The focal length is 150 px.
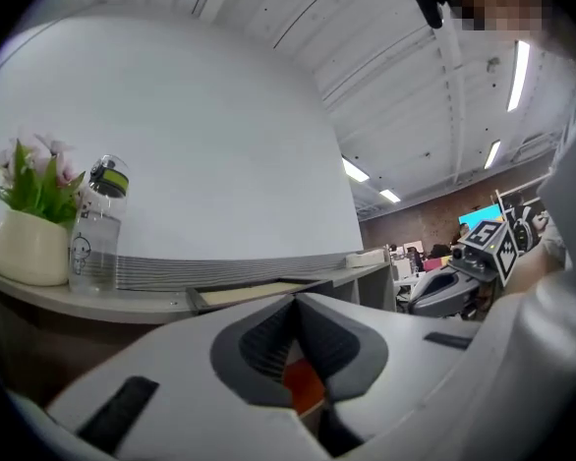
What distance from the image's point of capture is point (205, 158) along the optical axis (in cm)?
28.1

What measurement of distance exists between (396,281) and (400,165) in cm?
226.6

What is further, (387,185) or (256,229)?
(387,185)

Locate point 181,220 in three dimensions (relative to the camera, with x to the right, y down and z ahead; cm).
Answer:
(-19.1, -1.6, 23.0)

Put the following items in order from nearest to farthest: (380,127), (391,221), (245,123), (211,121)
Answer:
(211,121)
(245,123)
(380,127)
(391,221)

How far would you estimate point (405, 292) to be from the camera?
2.946 metres

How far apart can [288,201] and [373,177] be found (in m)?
3.330

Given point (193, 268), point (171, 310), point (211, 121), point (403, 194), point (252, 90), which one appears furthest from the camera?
point (403, 194)

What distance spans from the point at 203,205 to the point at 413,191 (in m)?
5.311

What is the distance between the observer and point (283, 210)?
384mm

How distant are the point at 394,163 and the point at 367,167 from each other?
1.932 ft

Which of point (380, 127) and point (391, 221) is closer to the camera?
point (380, 127)

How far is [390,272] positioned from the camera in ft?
1.430

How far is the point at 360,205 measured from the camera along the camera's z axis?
13.321 ft

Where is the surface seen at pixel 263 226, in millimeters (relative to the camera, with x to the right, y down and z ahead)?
(-55, -9, 336)

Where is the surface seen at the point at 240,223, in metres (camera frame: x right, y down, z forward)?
(-0.100, -0.014, 0.302)

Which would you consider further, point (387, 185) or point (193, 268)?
point (387, 185)

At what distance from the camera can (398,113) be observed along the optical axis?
4.456 ft

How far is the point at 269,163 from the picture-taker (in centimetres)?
39.4

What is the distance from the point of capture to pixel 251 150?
365mm

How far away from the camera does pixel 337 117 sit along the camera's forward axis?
60.36 inches

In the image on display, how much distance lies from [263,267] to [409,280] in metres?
2.414

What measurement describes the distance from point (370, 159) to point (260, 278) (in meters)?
2.951
